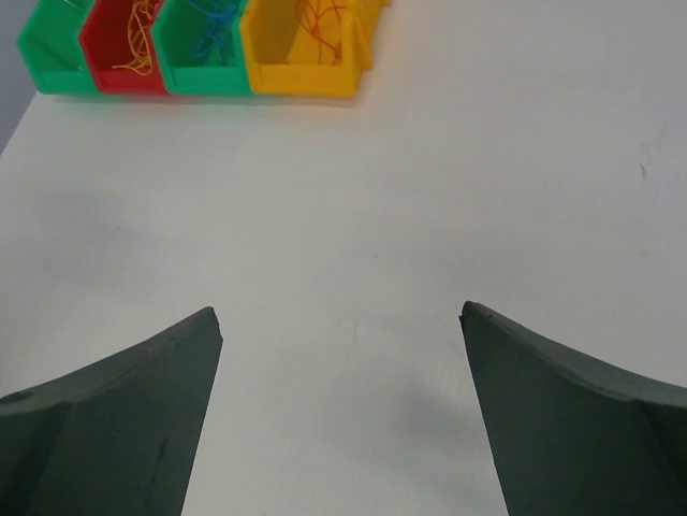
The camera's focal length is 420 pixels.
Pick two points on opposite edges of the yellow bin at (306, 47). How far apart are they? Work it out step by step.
True size ≈ 13.0 cm
Edges: (244, 48), (370, 48)
Size in the image = 370 − 244 = 126 px
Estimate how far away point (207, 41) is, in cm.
52.3
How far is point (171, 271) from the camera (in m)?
0.444
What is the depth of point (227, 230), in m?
0.439
